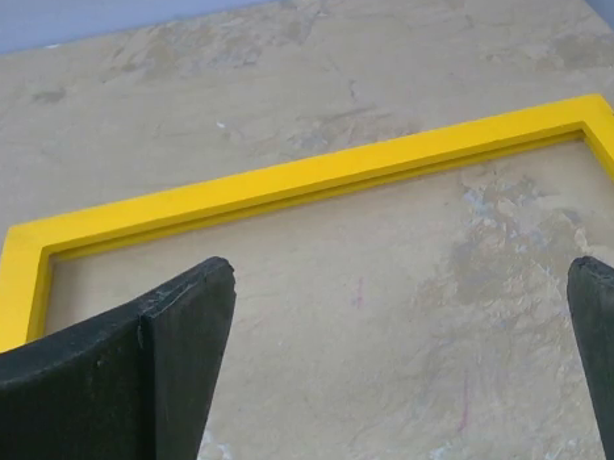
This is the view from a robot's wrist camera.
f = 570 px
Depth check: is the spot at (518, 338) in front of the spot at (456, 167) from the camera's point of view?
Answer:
Yes.
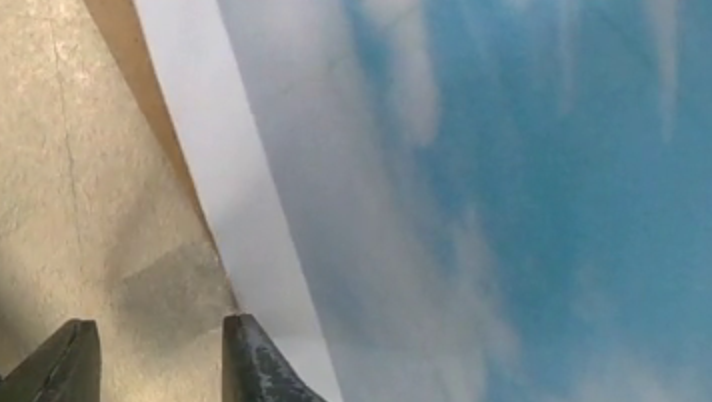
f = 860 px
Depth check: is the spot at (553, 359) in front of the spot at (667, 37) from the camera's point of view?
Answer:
No.
